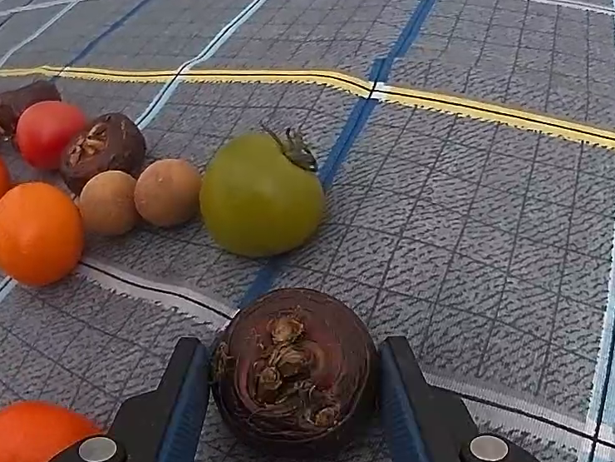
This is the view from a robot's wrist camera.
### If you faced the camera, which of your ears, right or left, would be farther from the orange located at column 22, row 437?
Left

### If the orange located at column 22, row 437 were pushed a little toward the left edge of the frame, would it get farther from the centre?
Yes

